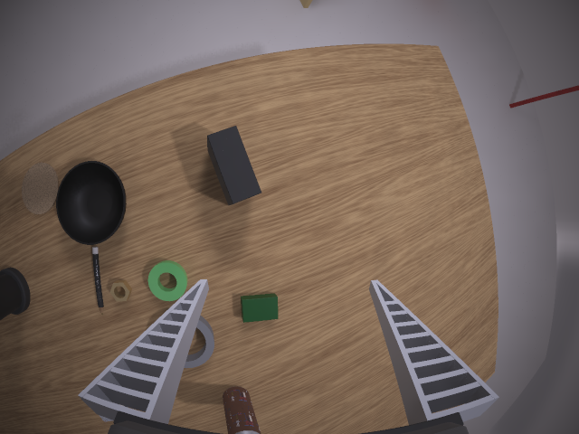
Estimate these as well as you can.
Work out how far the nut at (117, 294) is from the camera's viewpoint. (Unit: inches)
14.7
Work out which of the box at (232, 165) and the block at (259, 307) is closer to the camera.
box
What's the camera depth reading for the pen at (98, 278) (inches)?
14.3
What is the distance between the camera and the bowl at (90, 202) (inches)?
14.3
